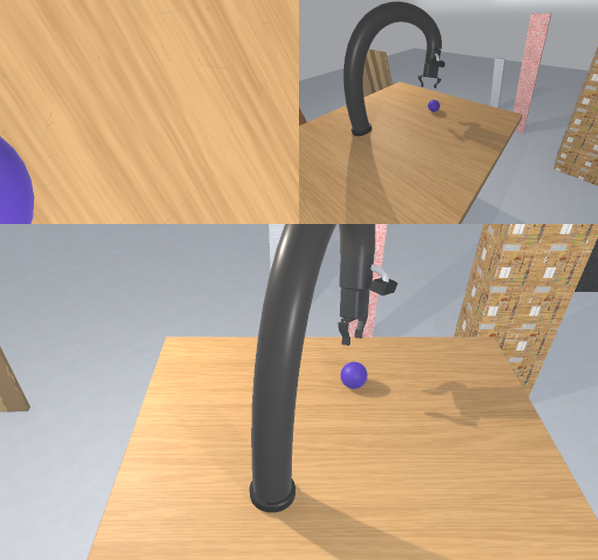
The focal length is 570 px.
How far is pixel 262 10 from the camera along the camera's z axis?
316mm

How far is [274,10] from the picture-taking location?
1.047ft

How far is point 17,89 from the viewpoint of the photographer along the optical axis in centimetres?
26.2

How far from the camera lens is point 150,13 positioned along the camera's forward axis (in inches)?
11.39

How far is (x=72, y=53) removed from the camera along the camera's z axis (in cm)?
27.3
